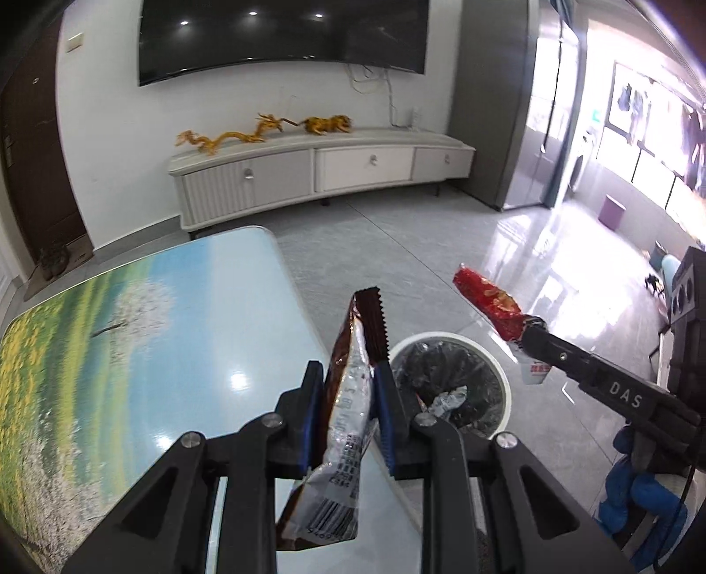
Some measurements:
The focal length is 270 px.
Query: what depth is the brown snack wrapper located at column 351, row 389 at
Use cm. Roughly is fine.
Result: about 9 cm
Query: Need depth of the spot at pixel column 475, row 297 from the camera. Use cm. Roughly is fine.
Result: about 19 cm
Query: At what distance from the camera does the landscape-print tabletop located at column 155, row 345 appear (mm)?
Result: about 212 mm
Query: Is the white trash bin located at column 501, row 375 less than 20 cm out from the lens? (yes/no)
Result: no
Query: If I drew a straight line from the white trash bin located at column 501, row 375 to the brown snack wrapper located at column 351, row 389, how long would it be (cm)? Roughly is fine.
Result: about 46 cm
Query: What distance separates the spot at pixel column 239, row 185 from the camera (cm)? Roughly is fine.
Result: about 100 cm
